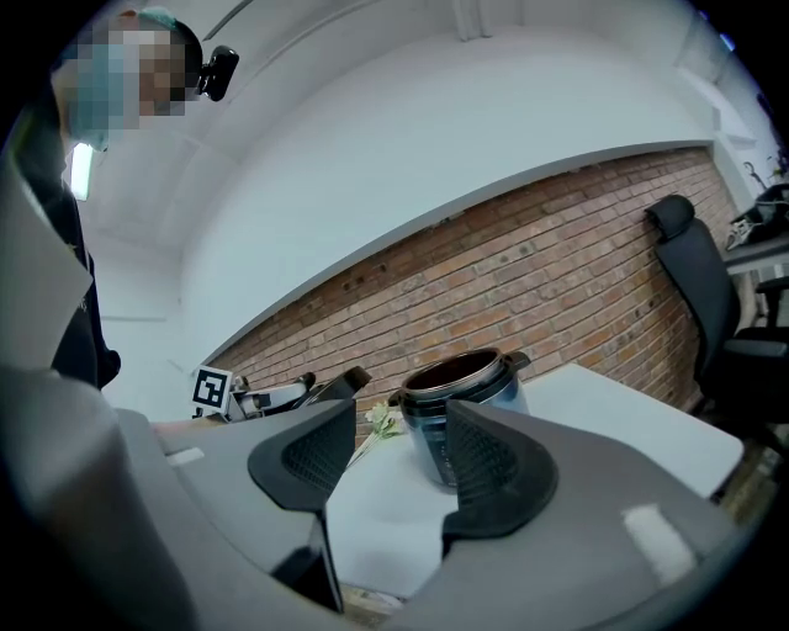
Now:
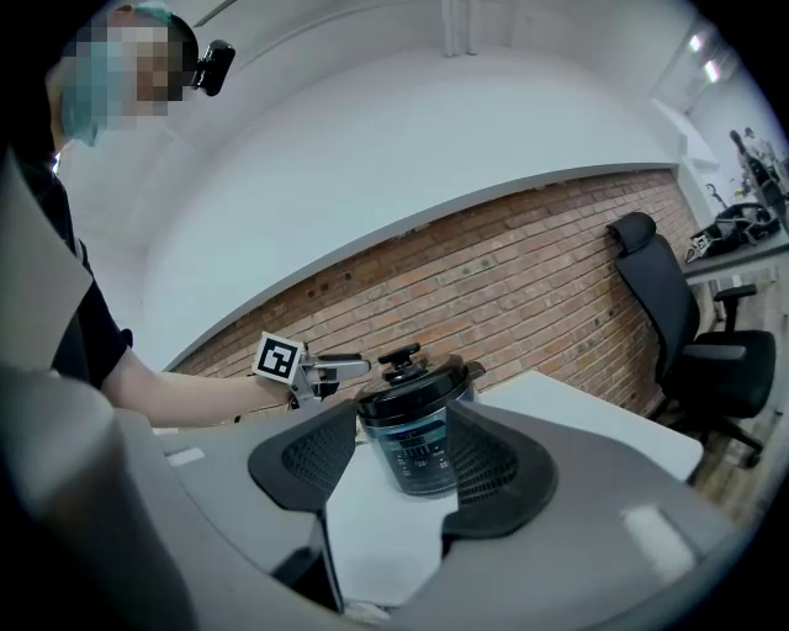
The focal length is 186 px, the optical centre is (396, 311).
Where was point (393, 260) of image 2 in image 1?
[428, 250]
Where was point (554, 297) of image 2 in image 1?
[594, 286]
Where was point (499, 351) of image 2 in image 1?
[539, 343]
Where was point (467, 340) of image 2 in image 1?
[506, 331]
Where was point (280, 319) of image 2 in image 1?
[316, 313]
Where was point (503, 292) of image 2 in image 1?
[543, 281]
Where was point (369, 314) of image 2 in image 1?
[405, 306]
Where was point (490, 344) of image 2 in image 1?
[529, 335]
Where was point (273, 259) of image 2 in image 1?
[308, 254]
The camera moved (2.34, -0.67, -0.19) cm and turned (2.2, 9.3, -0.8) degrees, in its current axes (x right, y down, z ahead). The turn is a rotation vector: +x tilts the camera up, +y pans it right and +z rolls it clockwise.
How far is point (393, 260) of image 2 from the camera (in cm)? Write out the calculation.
Match in image 1: (428, 250)
Lens distortion: small
Corrected for the turn = (428, 250) rotated by (-2.2, -9.3, 0.8) degrees = (398, 259)
Parallax in x = 398 - 393 = 5 px, too small to triangulate
Estimated depth ≈ 73.5 cm
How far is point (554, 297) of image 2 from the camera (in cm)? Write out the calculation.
Match in image 1: (594, 286)
Lens distortion: too large to triangulate
Estimated depth ≈ 61.0 cm
